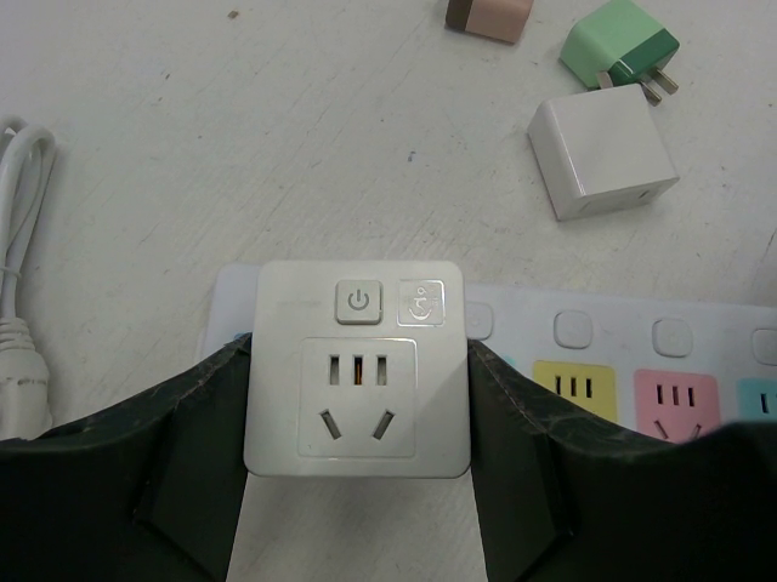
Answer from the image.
<question>What does the white plug at <357, 394> measure across?</question>
<answer>5.7 cm</answer>
<question>how far is the white plug at <357, 394> from the power strip at <670, 370> in real life</question>
<answer>14.6 cm</answer>
<question>Between the white cube socket at <602, 158> and the white plug at <357, 394>, what's closest to the camera?</question>
<answer>The white plug</answer>
